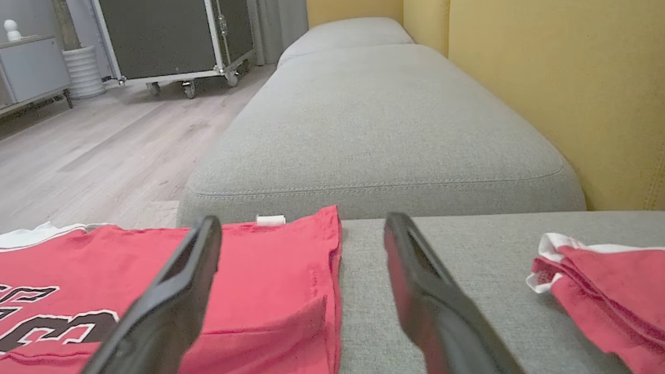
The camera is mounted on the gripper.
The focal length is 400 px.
### Which has the lower depth value, the spot at <596, 350> or the spot at <648, 116>? Answer in a sentence.
In the depth comparison of the spot at <596, 350> and the spot at <648, 116>, the closer one is the spot at <596, 350>.

### Which has the lower depth value, the spot at <87, 307> or the spot at <171, 158>? Answer in a sentence.
In the depth comparison of the spot at <87, 307> and the spot at <171, 158>, the closer one is the spot at <87, 307>.

### Which has the lower depth value, the spot at <408, 238> or the spot at <507, 170>? Answer in a sentence.
In the depth comparison of the spot at <408, 238> and the spot at <507, 170>, the closer one is the spot at <408, 238>.

### Looking at this photo, what's the depth of the spot at <448, 51>? Tell me briefly.
The camera depth at the spot at <448, 51> is 147.8 cm.

